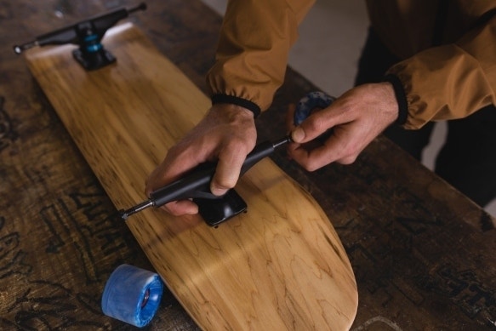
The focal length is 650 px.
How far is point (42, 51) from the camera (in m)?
1.208
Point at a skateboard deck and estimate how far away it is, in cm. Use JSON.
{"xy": [189, 250], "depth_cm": 88.0}
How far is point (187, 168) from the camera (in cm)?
87.7
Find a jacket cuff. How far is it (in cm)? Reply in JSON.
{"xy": [399, 98], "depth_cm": 86.3}
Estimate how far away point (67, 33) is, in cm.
114.0
